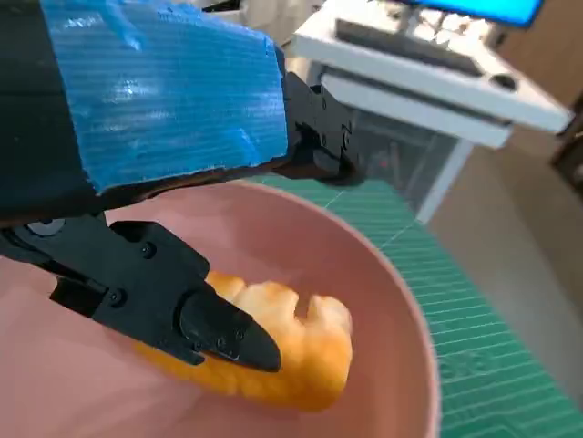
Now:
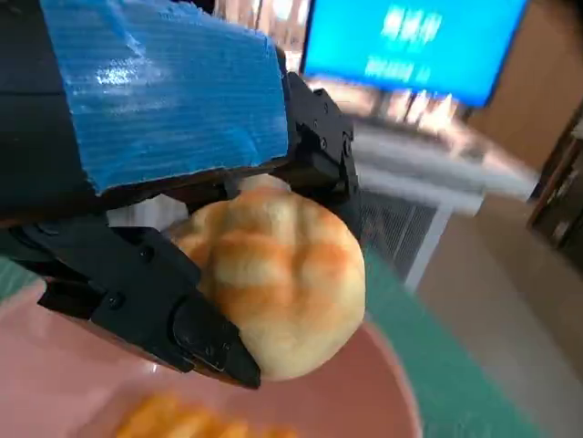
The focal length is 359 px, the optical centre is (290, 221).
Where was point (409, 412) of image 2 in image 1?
[424, 346]
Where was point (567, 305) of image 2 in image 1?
[578, 244]
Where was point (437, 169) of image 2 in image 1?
[464, 97]
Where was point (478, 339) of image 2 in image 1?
[484, 273]
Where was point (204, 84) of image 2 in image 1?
on the gripper
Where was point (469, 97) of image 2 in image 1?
[510, 13]
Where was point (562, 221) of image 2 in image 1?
out of view
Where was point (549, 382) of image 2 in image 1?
[547, 315]
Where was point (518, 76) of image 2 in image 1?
out of view
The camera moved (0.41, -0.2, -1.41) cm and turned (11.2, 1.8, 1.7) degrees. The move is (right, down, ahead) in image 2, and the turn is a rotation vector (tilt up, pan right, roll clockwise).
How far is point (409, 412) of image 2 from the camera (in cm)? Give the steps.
Match in image 1: (424, 346)
Lens distortion: small
Corrected for the turn = (424, 346) rotated by (-11.2, -1.8, -1.7) degrees = (428, 425)
Disparity in x = 428 − 409 = 19 px
Pixels from centre = 428 − 290 = 138 px
Depth = (focal length × move right − pixels from centre × move ahead) ÷ disparity = (359 × 0.41 − 138 × (-1.41)) ÷ 19 = (147.19 − (-194.58)) ÷ 19 = 341.77 ÷ 19 = 18.0 cm
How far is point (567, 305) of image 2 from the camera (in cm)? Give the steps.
Match in image 1: (578, 244)
Lens distortion: small
Corrected for the turn = (578, 244) rotated by (-11.2, -1.8, -1.7) degrees = (570, 306)
Disparity in x = 570 − 567 = 3 px, too small to triangulate
Depth by eye ≈ 203.1 cm
